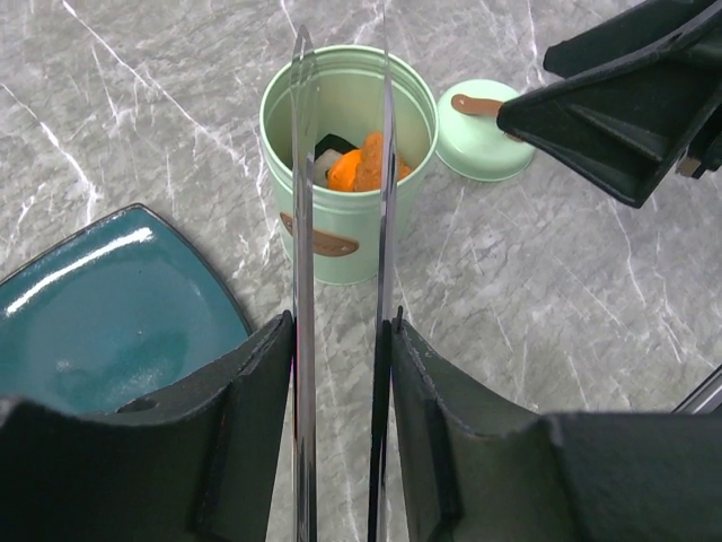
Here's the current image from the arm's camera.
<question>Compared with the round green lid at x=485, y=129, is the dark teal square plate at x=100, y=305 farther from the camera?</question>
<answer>Nope.</answer>
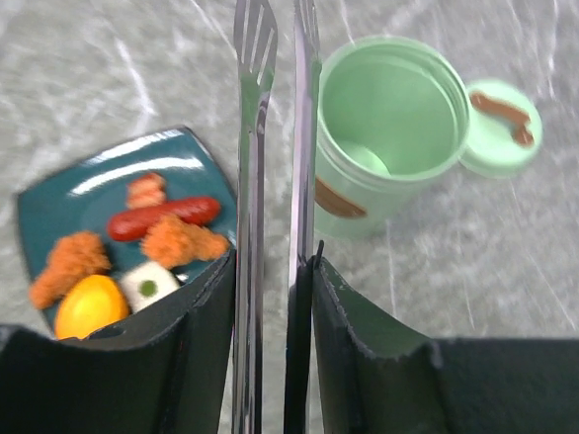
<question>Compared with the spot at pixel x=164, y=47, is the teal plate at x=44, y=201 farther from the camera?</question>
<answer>Nope.</answer>
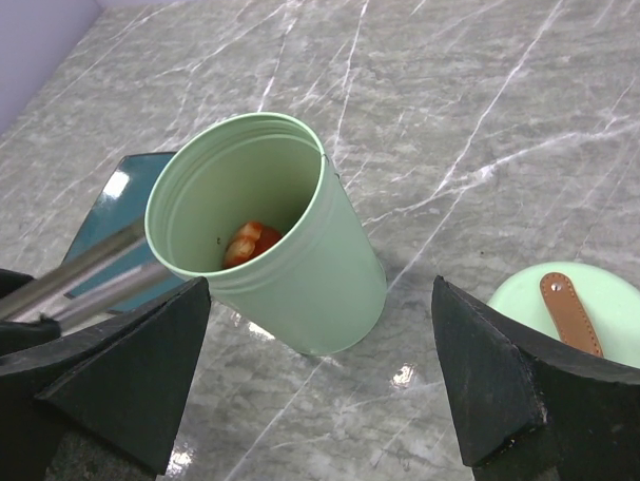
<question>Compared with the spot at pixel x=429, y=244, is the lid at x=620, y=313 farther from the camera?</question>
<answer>Nope.</answer>
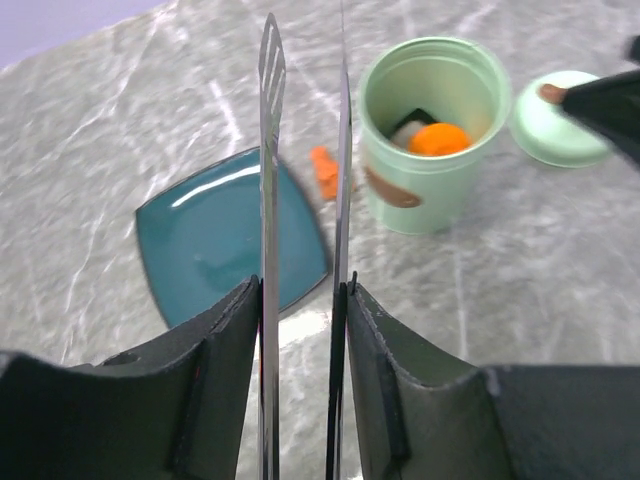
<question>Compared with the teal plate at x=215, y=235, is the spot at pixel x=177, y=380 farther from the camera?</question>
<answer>Nope.</answer>
